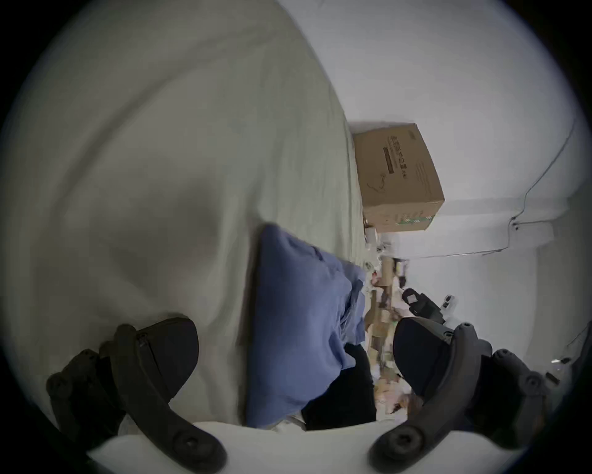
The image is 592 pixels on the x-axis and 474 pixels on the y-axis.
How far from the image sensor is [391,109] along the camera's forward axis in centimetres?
81.0

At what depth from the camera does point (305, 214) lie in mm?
231

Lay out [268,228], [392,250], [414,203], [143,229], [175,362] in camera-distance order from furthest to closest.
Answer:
[392,250] → [414,203] → [268,228] → [143,229] → [175,362]

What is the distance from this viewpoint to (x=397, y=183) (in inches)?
33.78

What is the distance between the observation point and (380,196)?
891 millimetres

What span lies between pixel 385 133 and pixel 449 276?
3.004 meters

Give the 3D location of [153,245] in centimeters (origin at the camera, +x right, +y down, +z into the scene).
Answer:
(-7.3, 0.4, 7.0)

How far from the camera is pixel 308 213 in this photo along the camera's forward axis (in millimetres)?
242

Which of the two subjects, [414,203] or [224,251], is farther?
[414,203]

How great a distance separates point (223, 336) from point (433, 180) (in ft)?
3.662

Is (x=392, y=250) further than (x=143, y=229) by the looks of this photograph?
Yes

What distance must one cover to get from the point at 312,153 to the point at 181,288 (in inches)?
11.06

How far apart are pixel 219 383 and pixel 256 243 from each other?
0.114 metres

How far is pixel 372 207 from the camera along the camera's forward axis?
91.4 centimetres

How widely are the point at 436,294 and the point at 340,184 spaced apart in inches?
132.31

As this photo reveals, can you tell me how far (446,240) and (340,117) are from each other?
8.913ft

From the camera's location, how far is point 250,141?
0.142 metres

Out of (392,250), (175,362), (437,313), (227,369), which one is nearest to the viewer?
(175,362)

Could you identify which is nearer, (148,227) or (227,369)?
(148,227)

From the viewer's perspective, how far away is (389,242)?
153.4cm

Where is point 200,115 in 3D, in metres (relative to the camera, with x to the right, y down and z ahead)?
(-0.069, -0.089, 0.095)

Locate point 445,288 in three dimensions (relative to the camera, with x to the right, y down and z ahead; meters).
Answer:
(2.735, 0.939, 2.381)

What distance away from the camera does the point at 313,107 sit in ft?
1.065
